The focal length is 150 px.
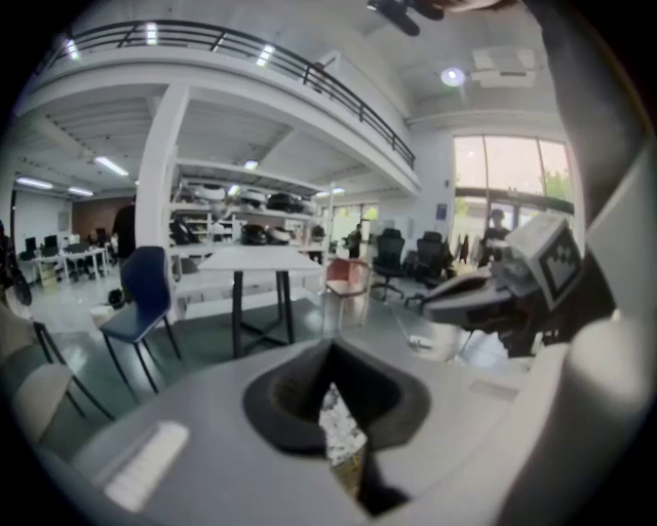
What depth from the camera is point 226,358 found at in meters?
0.91

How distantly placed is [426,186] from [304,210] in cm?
389.0

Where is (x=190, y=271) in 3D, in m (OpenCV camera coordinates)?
(-1.948, 0.125, 1.734)

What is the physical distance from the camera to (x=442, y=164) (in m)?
3.28

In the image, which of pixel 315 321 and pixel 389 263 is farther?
pixel 389 263

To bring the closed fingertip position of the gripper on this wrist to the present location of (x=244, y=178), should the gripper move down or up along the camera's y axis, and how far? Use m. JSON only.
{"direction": "up", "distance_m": 1.026}

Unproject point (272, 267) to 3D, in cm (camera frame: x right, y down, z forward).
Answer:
(-32.0, 2.7, 83.7)

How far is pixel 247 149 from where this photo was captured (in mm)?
2264

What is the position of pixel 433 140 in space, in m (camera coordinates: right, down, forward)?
(3.015, -3.560, 3.264)

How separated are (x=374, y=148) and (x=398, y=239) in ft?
5.44

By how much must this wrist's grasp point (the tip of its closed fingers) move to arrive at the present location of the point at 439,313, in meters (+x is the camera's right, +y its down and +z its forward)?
(0.115, 0.004, 0.037)

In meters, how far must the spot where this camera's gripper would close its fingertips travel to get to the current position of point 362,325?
1.66

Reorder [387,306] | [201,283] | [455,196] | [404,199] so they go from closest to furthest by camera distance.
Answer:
1. [201,283]
2. [387,306]
3. [455,196]
4. [404,199]

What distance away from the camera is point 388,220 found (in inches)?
176.18

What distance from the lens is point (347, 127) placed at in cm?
177.9

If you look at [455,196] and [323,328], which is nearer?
[323,328]

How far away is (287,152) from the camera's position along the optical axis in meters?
2.54

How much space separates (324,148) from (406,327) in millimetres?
3119

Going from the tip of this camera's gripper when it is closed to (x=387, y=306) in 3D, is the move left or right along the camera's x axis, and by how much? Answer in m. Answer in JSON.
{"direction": "right", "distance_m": 0.816}

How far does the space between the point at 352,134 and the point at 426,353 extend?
2866 millimetres

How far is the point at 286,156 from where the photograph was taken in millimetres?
2688

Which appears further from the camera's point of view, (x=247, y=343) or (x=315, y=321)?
(x=315, y=321)

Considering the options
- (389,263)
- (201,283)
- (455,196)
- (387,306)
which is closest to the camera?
(201,283)

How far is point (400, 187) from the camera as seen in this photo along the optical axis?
11.204ft

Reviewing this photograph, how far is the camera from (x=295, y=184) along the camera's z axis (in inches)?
67.56

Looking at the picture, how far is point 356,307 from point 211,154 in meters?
3.77

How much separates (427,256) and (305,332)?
6.647 feet
